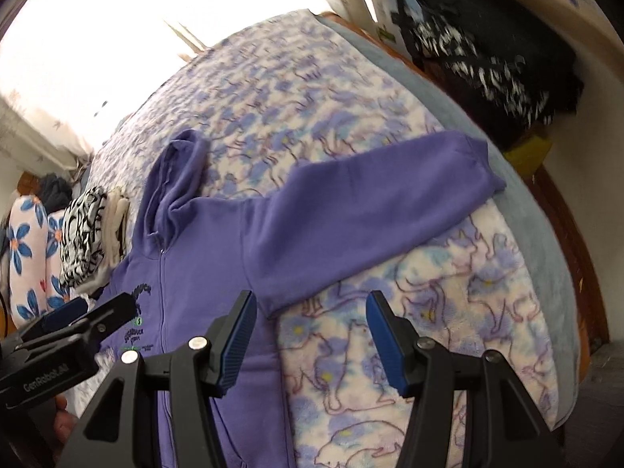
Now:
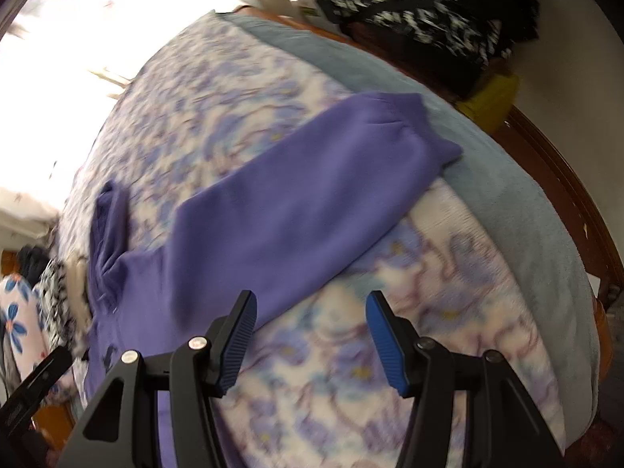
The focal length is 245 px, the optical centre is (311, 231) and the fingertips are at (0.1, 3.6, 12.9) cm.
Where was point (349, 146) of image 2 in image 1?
[442, 162]
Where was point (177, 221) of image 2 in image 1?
[292, 178]
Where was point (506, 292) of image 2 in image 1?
[522, 275]
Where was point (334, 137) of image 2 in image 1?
[432, 153]
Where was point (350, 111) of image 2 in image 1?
[445, 140]
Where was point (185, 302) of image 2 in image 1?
[276, 246]
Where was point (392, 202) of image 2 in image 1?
[463, 204]
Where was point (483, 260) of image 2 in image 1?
[511, 252]
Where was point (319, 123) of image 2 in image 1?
[423, 141]
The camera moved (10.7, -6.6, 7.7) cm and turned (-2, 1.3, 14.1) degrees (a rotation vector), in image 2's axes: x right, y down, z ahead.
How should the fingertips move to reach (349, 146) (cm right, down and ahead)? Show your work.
Match in image 1: (442, 162)
Lens distortion: too large to triangulate
Depth by eye ≈ 21.0 cm
Right of the camera ≈ 3.4 cm
Down from the camera ≈ -7.7 cm
Offset = (right, down, depth) - fingertips = (3.4, -7.7, 21.0) - (0.1, 3.6, 12.9) = (3.3, -11.3, 8.1) cm
Between the fingers? no
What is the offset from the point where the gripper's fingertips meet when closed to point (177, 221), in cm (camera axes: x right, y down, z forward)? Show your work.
Match in image 1: (292, 178)
Lens distortion: too large to triangulate
Depth by eye ≈ 25.9 cm
Right of the camera ≈ -15.9 cm
Down from the camera ≈ -1.2 cm
Offset = (right, down, depth) - fingertips = (-15.9, -1.2, 25.9) - (0.1, 3.6, 12.9) = (-16.0, -4.8, 13.0) cm
Between the fingers? no
